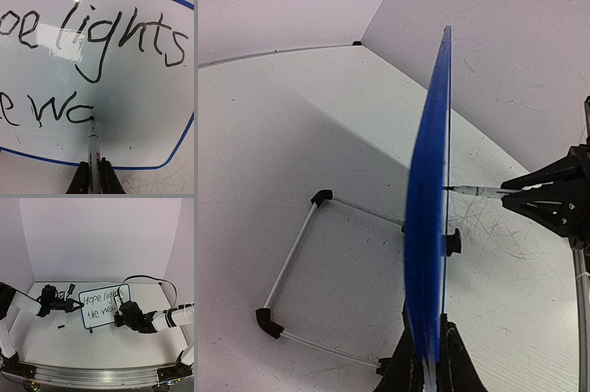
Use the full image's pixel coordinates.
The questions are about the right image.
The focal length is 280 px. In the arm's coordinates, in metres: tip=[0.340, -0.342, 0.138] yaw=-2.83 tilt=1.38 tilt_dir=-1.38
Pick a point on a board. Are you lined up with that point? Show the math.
Board: at (426, 229)
Spot straight below the gripper: (340, 382)
Offset right in the picture ~ -0.032 m (measured in the arm's xy plane; from this camera angle, the point appears right of the landing spot)
Offset up in the picture ~ -0.005 m (measured in the arm's xy plane; from this camera angle, the point appears above the landing spot)
Picture right, in the arm's axes = (cos(yaw), sin(yaw)) = (cos(-2.83), sin(-2.83)) = (-0.952, -0.307)
Picture up, in the arm's axes = (-sin(yaw), cos(yaw)) = (0.307, -0.952)
Move = offset right * picture right + offset up * picture up = -0.032 * (-0.952, -0.307) + (-0.005) * (0.307, -0.952) = (0.029, 0.015) m
New position = tip + move = (0.340, -0.342) + (0.029, 0.015) = (0.369, -0.327) m
Distance to move = sqrt(0.029**2 + 0.015**2) = 0.033 m
Lined up (within 0.02 m)? 0.033 >= 0.02, so no
